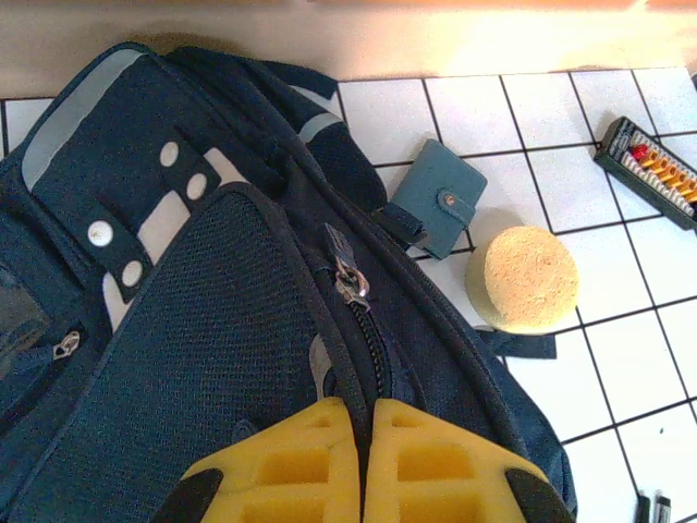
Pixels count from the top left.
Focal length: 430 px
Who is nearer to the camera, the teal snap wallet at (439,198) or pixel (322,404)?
Pixel (322,404).
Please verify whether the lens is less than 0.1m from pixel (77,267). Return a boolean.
False
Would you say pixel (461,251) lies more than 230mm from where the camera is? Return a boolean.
True
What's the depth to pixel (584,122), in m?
Somewhere near 0.510m.
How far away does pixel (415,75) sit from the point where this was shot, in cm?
Approximately 46.5cm.
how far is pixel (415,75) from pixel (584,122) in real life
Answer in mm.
Somewhere around 217mm.
